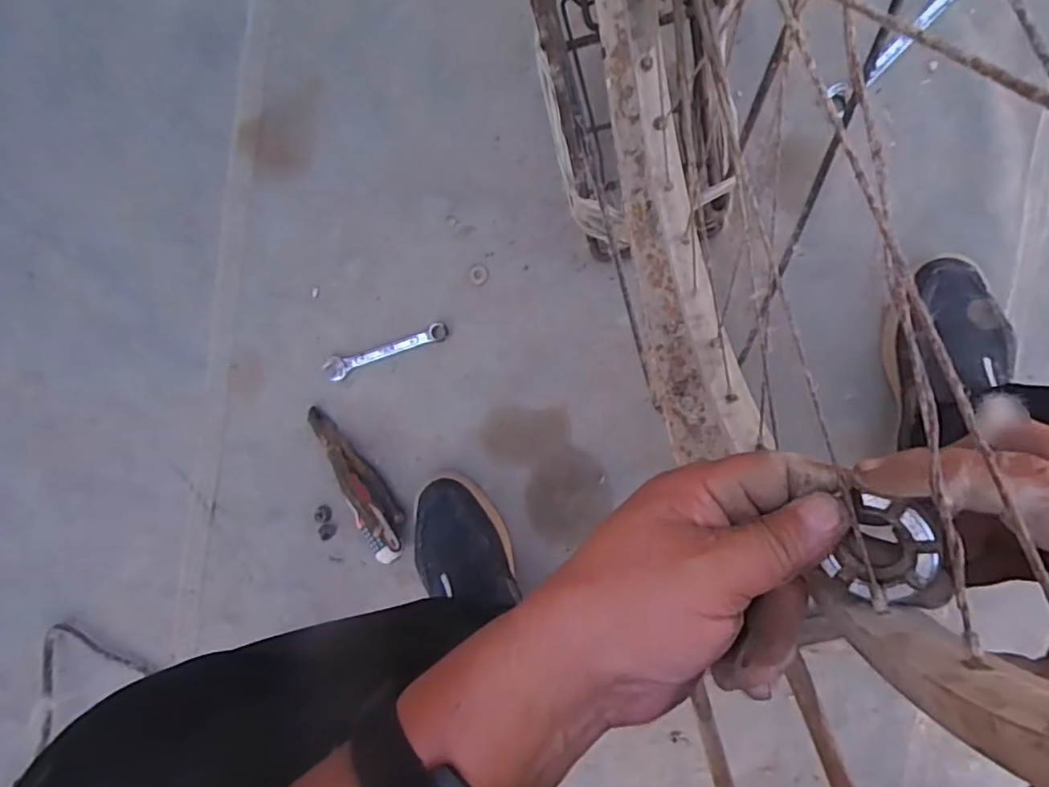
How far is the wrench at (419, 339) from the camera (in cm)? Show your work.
Edge pixels: (325, 373), (446, 325)
Physical size across the view ≈ 14.8 cm
Size in pixels = √((446 − 325)² + (373 − 325)²) = 130 px
Focal length ≈ 600 px
Distance from the camera = focal length × physical size ÷ size in pixels = 600 × 14.8 ÷ 130 = 68.3 cm
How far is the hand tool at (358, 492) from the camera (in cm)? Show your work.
Edge pixels: (313, 406), (401, 554)
Physical size across the view ≈ 19.5 cm
Size in pixels = √((401 − 313)² + (554 − 406)²) = 172 px
Distance from the camera = focal length × physical size ÷ size in pixels = 600 × 19.5 ÷ 172 = 68.0 cm
